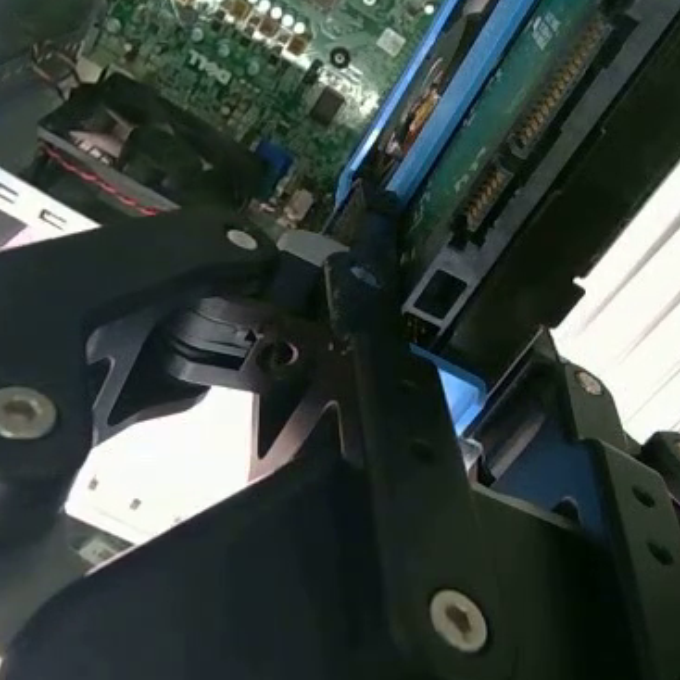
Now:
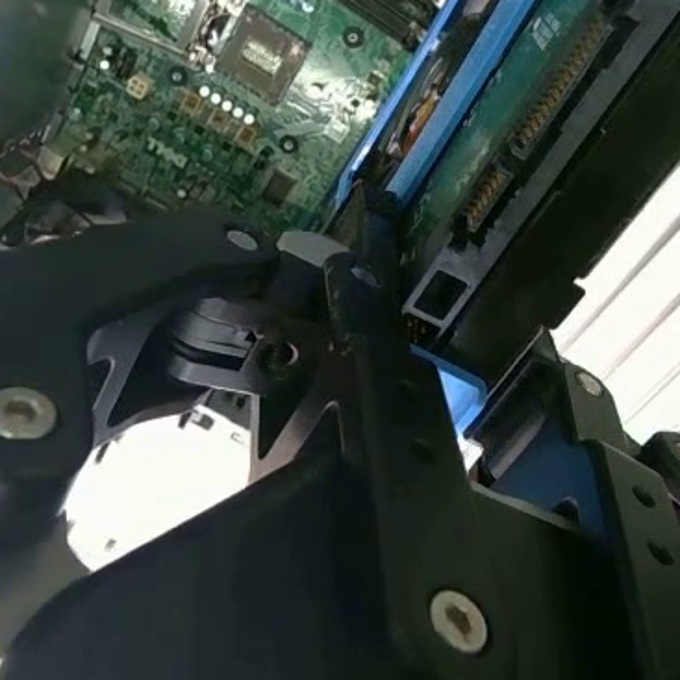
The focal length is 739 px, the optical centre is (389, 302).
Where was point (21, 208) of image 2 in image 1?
[63, 106]
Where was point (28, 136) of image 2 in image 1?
[65, 45]
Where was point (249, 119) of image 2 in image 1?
[299, 28]
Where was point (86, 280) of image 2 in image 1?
on the gripper
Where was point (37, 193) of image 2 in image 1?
[80, 94]
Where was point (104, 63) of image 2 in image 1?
out of view
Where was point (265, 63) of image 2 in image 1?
out of view
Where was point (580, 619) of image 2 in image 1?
on the gripper
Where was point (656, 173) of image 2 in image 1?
on the gripper
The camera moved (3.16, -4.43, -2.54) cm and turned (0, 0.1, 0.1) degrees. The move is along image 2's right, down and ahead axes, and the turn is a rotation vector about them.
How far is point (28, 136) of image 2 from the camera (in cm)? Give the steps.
Match in image 1: (65, 45)
Lens distortion: small
Corrected for the turn = (65, 45) rotated by (0, -0.1, -0.1) degrees = (63, 45)
Parallax in y = 45 - 136 = -91 px
Pixels from centre = 45 - 302 = -257 px
Depth = (focal length * move down - pixels from centre * move ahead) / parallax = (739 * (-4.43) - (-257) * (-2.54)) / (-91) = (-3273.77 - 652.78) / (-91) = -3926.55 / (-91) = 43.1 cm
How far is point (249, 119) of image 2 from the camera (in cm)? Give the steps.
Match in image 1: (299, 28)
Lens distortion: small
Corrected for the turn = (299, 28) rotated by (0, -0.1, -0.1) degrees = (297, 28)
Parallax in y = 28 - 119 = -91 px
Pixels from centre = 28 - 302 = -274 px
Depth = (focal length * move down - pixels from centre * move ahead) / parallax = (739 * (-4.43) - (-274) * (-2.54)) / (-91) = (-3273.77 - 695.96) / (-91) = -3969.73 / (-91) = 43.6 cm
